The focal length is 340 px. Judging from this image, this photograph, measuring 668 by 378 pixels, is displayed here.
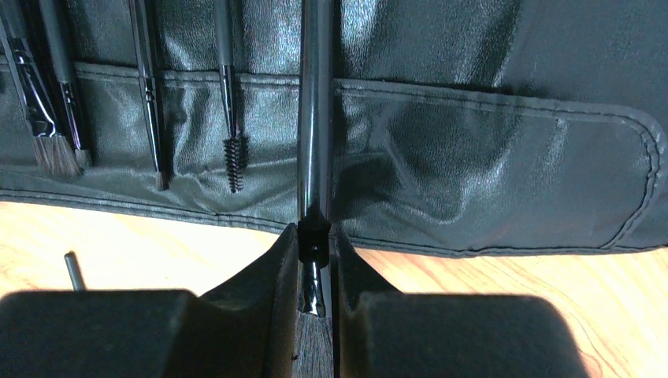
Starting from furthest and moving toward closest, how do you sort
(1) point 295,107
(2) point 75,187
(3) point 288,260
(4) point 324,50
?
(2) point 75,187 → (1) point 295,107 → (4) point 324,50 → (3) point 288,260

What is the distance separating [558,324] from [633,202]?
16.1cm

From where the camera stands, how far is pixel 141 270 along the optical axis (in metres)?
0.20

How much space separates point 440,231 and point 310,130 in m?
0.08

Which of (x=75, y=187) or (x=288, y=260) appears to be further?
(x=75, y=187)

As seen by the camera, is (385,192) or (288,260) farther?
(385,192)

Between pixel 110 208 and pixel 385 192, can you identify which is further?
pixel 110 208

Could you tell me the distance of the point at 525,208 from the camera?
151 mm

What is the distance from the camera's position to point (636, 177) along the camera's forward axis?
14.2cm

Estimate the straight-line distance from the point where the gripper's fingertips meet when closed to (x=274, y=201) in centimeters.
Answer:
3.1

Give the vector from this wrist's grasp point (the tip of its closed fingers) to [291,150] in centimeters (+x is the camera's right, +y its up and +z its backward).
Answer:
(-1.2, 3.6, -0.3)

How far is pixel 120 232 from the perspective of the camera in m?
0.19

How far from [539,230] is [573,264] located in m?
0.04

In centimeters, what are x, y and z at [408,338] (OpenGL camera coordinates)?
(0.7, -1.4, -3.0)

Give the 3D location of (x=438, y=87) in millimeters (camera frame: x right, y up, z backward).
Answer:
(43, 40, -136)

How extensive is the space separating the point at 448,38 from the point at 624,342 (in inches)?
8.04

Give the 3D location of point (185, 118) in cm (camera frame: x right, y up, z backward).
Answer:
(-6.4, 3.0, -15.0)

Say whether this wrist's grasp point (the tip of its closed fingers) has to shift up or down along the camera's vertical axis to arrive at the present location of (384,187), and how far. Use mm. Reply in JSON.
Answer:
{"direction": "up", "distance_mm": 20}

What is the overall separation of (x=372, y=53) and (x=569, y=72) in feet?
0.25

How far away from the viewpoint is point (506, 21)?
0.12m

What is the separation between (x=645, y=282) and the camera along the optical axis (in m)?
0.17

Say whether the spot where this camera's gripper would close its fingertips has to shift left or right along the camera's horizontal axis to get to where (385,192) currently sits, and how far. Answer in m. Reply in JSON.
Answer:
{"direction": "right", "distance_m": 0.031}

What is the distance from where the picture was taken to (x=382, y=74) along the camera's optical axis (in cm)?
13.6

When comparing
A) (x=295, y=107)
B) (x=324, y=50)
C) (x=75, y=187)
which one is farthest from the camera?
(x=75, y=187)

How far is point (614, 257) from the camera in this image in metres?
0.17

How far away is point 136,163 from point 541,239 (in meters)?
0.20

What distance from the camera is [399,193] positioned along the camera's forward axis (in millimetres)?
155
